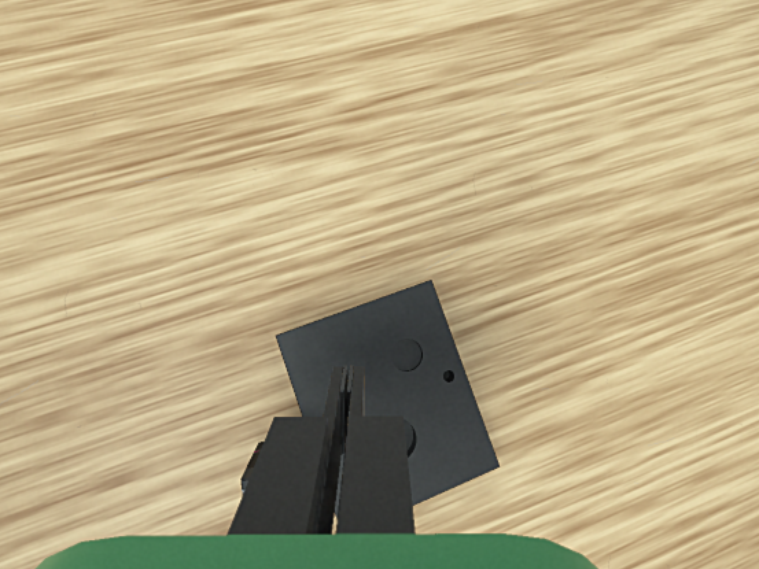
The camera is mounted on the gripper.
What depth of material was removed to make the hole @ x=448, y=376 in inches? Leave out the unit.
0.4

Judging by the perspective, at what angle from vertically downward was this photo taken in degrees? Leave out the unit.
9

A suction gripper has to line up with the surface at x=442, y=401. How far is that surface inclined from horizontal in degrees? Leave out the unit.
0

